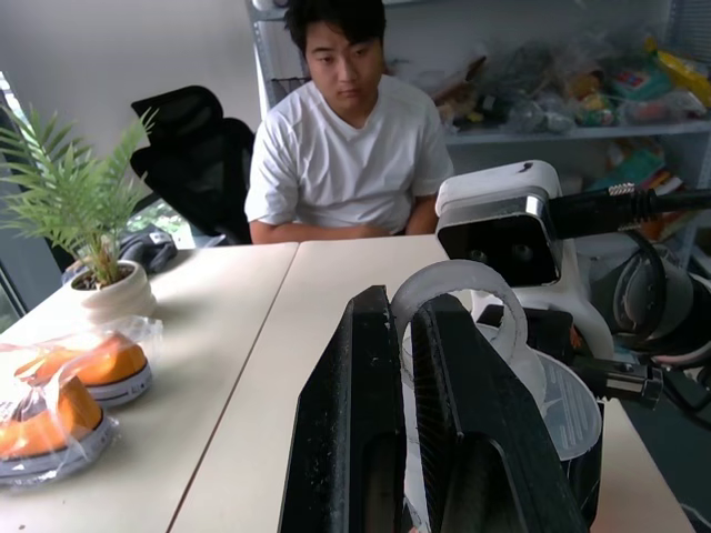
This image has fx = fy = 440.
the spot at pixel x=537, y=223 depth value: 15.3cm
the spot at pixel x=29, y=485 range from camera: 37.5cm
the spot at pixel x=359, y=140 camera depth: 96.4cm
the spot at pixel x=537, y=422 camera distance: 6.2cm
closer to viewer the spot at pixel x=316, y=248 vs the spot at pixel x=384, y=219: the spot at pixel x=316, y=248
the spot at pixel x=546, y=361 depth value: 13.9cm
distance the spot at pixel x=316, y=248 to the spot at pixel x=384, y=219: 30.3cm
